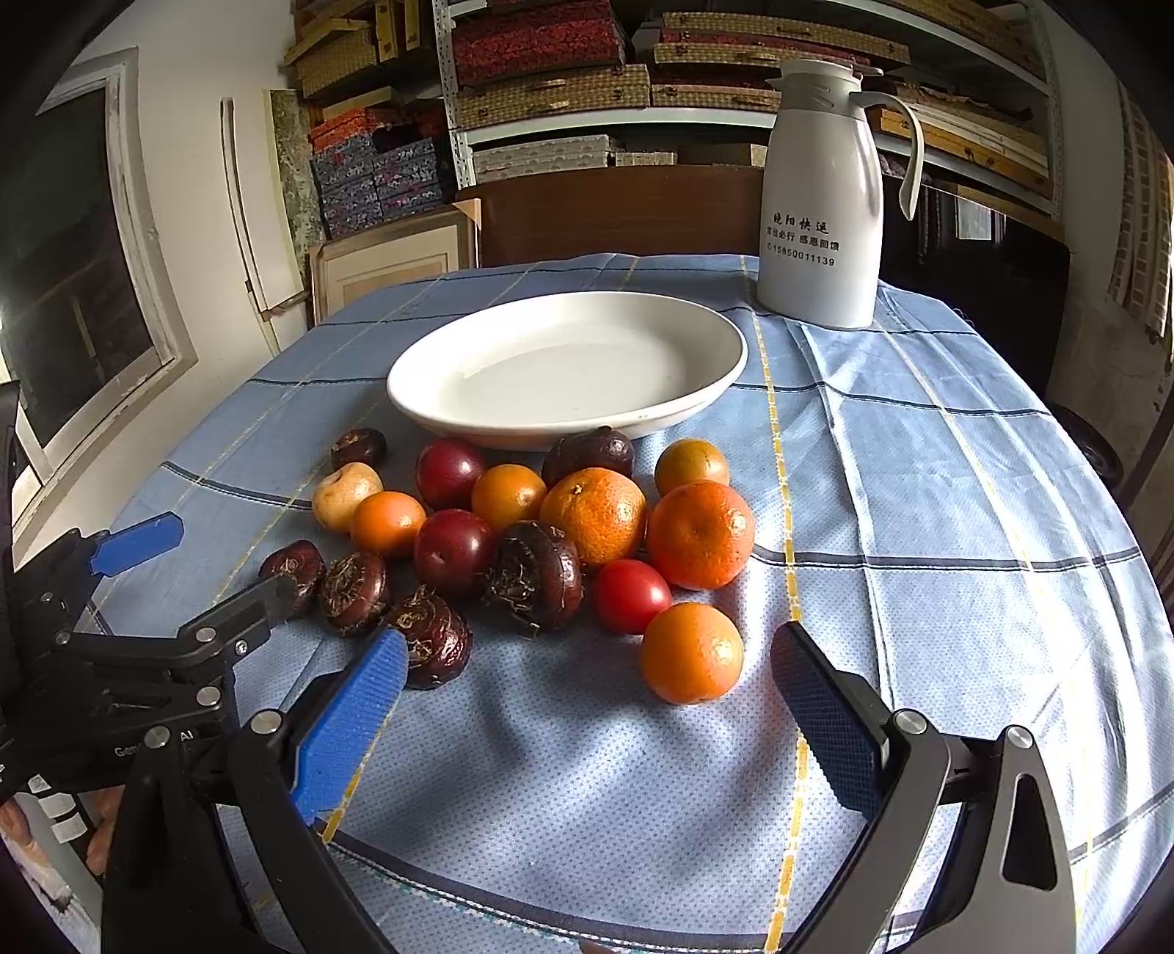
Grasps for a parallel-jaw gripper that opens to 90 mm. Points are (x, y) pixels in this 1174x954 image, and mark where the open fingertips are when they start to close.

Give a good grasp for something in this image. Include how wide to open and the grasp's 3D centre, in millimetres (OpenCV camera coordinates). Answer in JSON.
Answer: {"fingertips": [[612, 654], [767, 681]], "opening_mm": 58, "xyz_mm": [36, 61, 153]}

